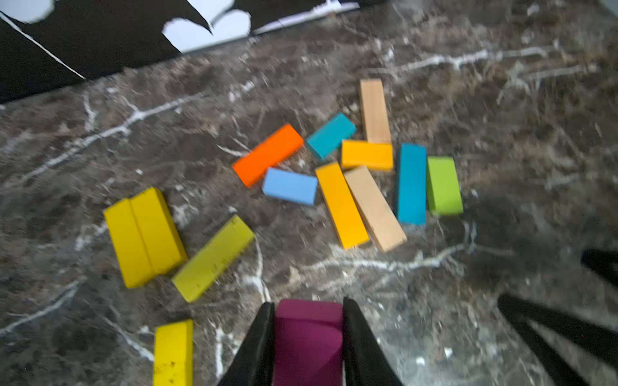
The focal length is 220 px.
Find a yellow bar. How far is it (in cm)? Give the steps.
Location: (173, 351)
Edges: (154, 352), (192, 352)
Size in pixels = 192 − 154 = 38 px
Actual size ≈ 3.5 cm
Distance from the camera = focal length × actual size ÷ size in pixels = 220 × 3.5 ÷ 38 = 20.3 cm
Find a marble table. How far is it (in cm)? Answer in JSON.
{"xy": [435, 301], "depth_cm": 22.2}
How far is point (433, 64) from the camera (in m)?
0.324
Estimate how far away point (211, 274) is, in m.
0.225
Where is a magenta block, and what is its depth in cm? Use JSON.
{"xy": [307, 337], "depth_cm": 8.2}
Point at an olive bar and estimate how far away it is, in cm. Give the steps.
Location: (214, 257)
Edges: (202, 248), (224, 271)
Size in pixels = √((224 − 202)² + (271 − 248)²) = 32 px
Actual size ≈ 3.4 cm
Distance from the camera = focal length × actual size ÷ size in pixels = 220 × 3.4 ÷ 32 = 23.4 cm
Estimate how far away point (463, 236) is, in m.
0.242
